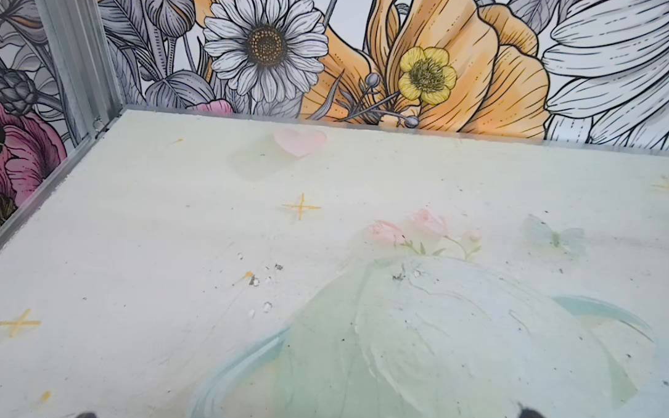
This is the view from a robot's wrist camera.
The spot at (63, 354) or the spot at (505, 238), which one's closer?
the spot at (63, 354)
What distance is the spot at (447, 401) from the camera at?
0.225 m
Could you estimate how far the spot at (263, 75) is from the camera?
0.452 m
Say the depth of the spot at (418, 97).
0.453 m
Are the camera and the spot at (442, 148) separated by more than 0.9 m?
no
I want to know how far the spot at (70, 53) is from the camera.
0.430 m
